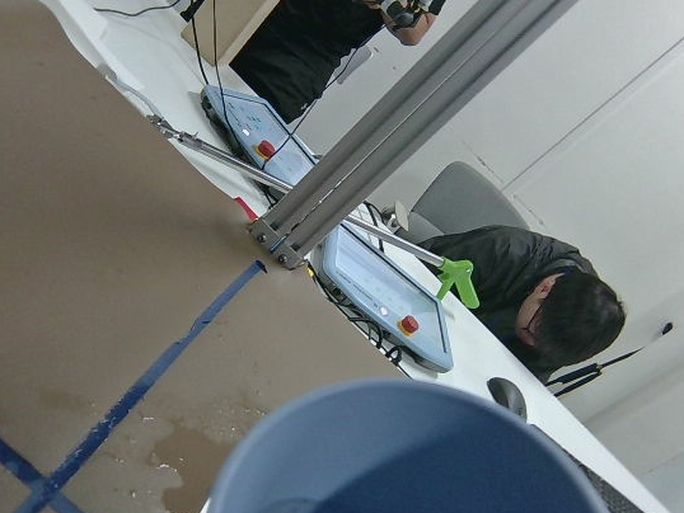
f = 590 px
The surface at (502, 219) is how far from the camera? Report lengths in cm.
215 cm

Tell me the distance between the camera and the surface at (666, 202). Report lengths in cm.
242 cm

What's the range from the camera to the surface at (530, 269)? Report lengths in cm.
153 cm

